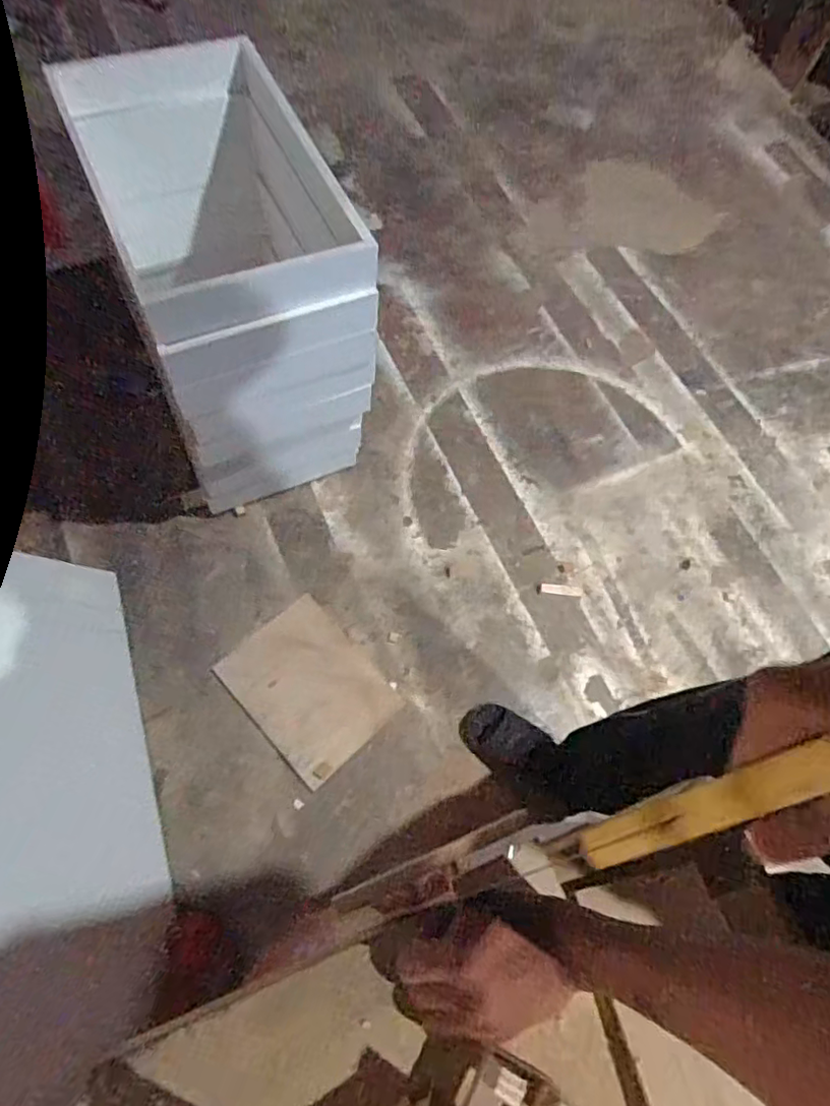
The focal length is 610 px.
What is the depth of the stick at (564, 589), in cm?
142.2
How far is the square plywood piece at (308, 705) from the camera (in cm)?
129.8
